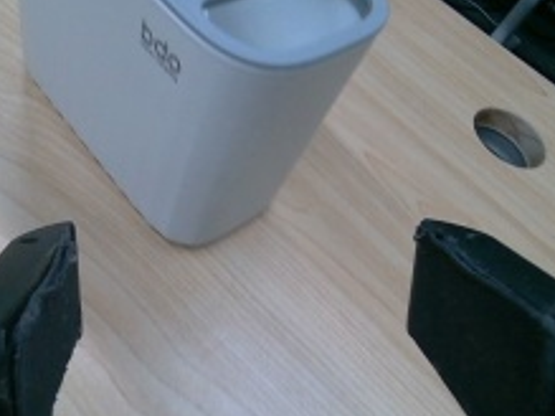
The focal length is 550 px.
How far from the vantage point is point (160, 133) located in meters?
0.193

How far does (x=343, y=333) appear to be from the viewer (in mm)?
247

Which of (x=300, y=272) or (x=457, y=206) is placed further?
(x=457, y=206)

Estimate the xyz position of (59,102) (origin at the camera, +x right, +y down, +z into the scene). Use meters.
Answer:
(-0.103, -0.050, 0.250)

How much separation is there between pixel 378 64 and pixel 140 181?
20.5 cm

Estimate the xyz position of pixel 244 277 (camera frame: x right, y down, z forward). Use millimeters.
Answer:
(-15, 31, 246)

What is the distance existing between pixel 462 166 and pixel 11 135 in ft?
0.816

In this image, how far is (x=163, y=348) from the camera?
21.5 centimetres

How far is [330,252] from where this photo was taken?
0.270m

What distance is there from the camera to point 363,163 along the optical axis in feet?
1.024

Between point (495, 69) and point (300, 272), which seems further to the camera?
point (495, 69)

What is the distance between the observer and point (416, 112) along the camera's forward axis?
0.353m

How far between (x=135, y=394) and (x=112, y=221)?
0.252 feet

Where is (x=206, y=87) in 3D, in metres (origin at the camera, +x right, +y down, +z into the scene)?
(-0.022, -0.036, 0.165)

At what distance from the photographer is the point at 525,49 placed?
178.8 centimetres

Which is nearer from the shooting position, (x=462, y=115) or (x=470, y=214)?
(x=470, y=214)

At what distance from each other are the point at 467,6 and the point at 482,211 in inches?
65.24

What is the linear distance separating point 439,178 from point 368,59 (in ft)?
0.316

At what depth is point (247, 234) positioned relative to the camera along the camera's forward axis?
0.259 meters

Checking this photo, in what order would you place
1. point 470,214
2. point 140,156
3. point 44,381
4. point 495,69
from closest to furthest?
point 44,381 → point 140,156 → point 470,214 → point 495,69

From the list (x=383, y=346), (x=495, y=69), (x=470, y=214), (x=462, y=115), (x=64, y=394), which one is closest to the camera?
(x=64, y=394)

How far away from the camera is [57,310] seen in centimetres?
7.9

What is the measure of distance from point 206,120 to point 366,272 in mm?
129
